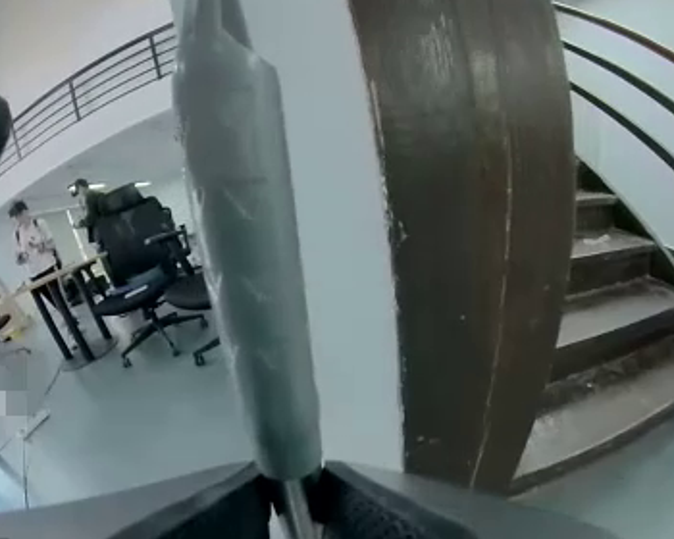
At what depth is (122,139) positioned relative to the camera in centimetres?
388.8

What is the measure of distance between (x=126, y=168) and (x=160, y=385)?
6484 millimetres

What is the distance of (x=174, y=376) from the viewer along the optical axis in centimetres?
144.6

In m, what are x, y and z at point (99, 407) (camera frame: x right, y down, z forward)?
(-1.386, 0.774, 1.224)

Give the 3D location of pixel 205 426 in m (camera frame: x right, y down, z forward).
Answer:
(-0.577, 0.689, 1.071)

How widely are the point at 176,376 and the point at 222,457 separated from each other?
73.0cm

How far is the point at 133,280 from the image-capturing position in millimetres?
1795

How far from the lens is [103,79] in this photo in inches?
133.61

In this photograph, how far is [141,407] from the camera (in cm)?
121.1

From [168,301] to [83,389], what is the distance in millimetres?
1115

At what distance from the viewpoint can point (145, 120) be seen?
3.597m

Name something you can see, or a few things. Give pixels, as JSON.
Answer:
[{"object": "dark wooden stair wall", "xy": [455, 147]}]

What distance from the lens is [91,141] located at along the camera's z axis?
11.519 ft

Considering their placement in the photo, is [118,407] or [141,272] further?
[141,272]

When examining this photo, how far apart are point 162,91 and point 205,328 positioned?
12.300 ft

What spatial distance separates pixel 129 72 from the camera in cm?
346.2
